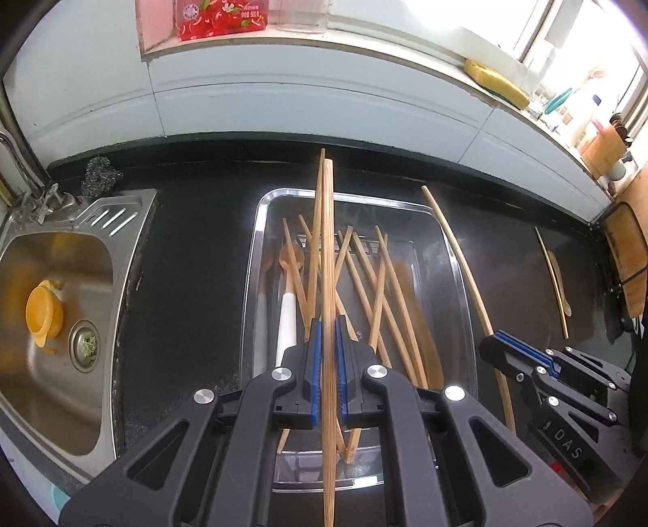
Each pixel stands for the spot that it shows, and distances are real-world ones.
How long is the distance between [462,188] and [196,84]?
42.2 centimetres

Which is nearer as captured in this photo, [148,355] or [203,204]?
[148,355]

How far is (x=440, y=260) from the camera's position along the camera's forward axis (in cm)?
25.1

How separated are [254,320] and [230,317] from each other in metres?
0.055

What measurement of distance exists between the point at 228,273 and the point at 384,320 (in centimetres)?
16.3

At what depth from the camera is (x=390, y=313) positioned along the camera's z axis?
0.777ft

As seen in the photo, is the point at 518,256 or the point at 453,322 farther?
the point at 518,256

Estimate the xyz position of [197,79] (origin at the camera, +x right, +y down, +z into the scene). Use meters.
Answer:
(-0.144, -0.211, 0.198)

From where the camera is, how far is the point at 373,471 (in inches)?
6.71

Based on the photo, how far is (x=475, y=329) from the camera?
25.7cm

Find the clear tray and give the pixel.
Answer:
[259,227]

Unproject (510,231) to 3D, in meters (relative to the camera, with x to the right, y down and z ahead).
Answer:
(0.335, -0.060, 0.355)

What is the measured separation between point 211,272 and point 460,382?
271 mm

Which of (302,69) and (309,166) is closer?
(302,69)

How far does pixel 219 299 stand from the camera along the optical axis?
22.6cm

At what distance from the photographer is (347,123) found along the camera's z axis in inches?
10.98

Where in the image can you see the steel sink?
(61, 308)

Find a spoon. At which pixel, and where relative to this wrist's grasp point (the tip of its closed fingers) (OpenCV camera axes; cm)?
[288, 284], offset (-3.3, -1.6, 10.4)

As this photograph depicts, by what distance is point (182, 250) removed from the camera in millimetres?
240

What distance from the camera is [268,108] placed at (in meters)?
0.252
